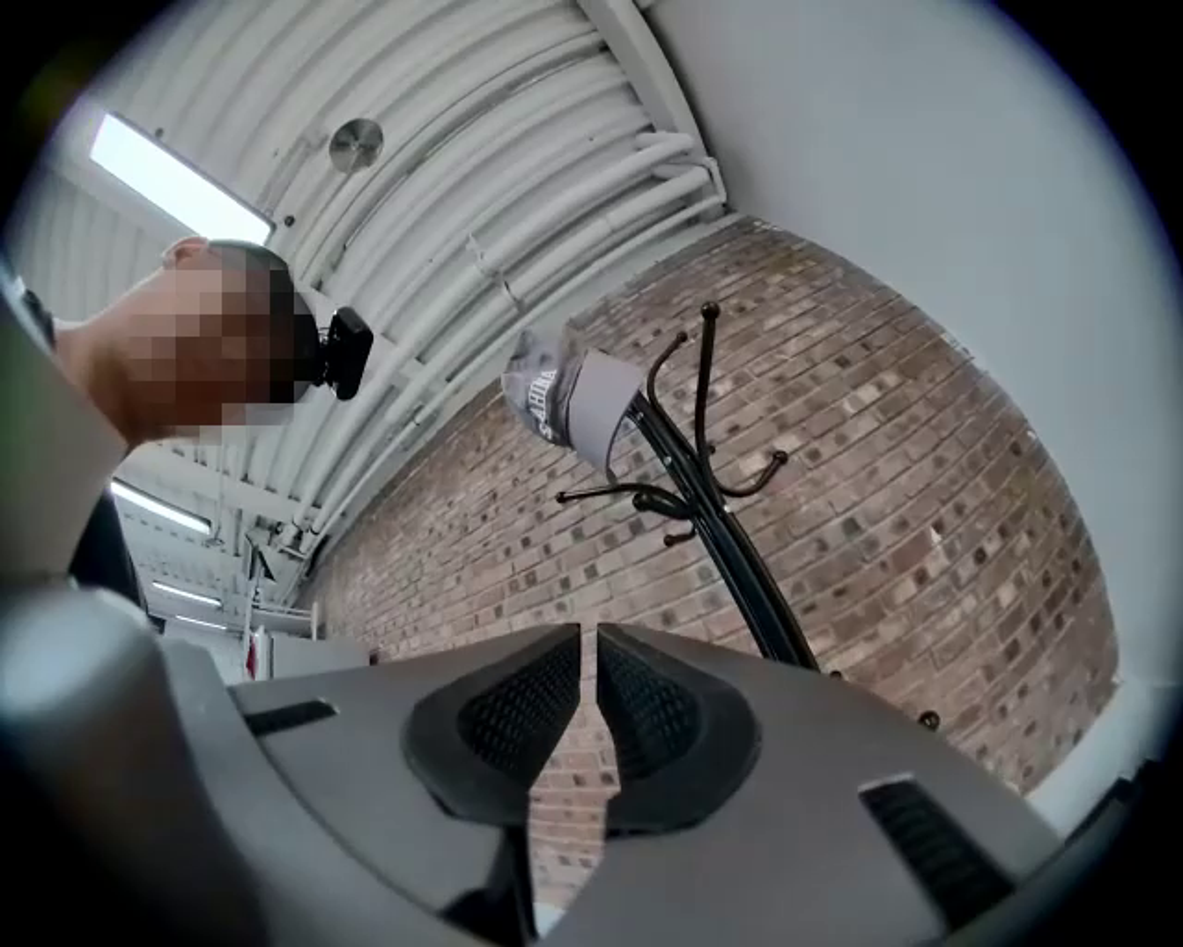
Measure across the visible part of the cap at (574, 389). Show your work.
Physical size ≈ 12.2 cm
Edge pixels: (547, 439), (596, 350)
Size in pixels = √((596 - 547)² + (439 - 350)²) = 102 px
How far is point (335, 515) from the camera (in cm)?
172.1
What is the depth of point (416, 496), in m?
1.389
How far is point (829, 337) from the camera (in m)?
0.629
